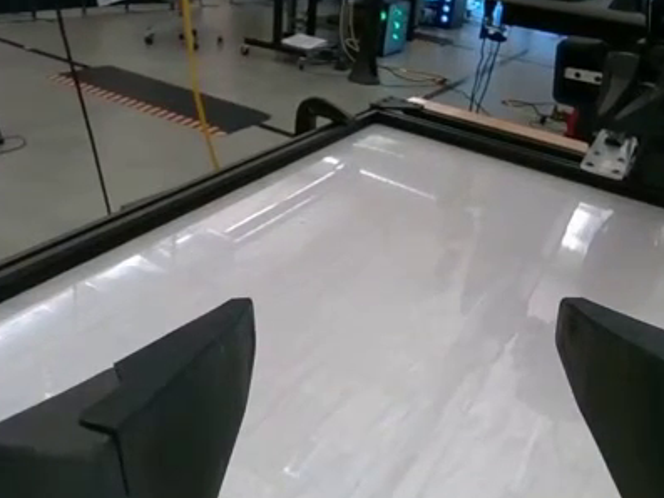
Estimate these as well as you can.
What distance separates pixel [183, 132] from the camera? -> It's about 2.95 metres away.
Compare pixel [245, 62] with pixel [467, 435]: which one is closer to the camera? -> Pixel [467, 435] sits closer.
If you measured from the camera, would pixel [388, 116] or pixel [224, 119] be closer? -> It looks like pixel [388, 116] is nearer.
